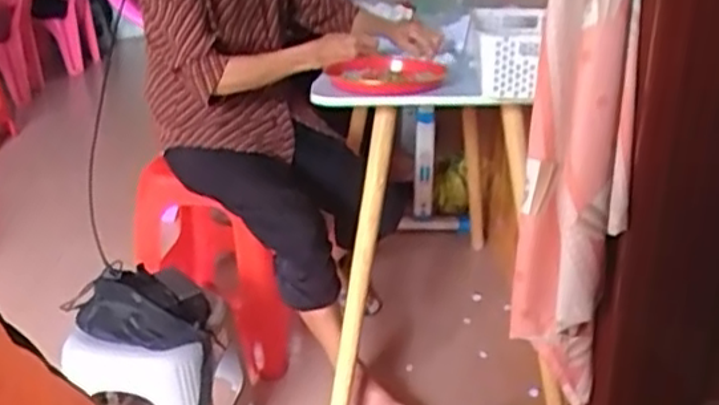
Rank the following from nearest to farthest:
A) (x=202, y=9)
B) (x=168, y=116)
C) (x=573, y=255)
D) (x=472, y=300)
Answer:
(x=573, y=255) → (x=202, y=9) → (x=168, y=116) → (x=472, y=300)

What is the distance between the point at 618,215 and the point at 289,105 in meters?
0.747

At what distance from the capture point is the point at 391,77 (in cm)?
136.3

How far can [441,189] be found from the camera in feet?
8.174

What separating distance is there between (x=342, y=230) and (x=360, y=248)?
215 millimetres

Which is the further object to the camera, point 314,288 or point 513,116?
point 314,288

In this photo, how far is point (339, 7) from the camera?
1.646 meters

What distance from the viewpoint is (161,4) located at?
1422 millimetres

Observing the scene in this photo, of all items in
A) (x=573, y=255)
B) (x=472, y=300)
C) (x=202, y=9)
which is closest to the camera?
(x=573, y=255)

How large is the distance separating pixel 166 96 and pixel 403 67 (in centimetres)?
51.4

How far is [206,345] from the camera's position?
1318 mm

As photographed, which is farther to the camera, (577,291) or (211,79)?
(211,79)

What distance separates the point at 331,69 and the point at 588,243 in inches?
20.78

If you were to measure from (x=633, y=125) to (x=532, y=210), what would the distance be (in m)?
0.240

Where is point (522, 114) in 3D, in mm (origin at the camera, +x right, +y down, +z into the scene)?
(276, -148, 1291)

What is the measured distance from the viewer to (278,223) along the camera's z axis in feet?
4.944

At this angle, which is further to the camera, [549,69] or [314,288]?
[314,288]

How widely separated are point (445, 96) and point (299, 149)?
0.514 metres

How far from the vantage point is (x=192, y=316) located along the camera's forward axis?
1.347 m

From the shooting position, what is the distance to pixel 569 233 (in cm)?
119.4

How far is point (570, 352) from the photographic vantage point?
1381mm

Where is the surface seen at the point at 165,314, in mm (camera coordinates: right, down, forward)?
(-333, 191, 1325)

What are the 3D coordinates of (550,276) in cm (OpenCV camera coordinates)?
(32.2, 12.5, 128.6)
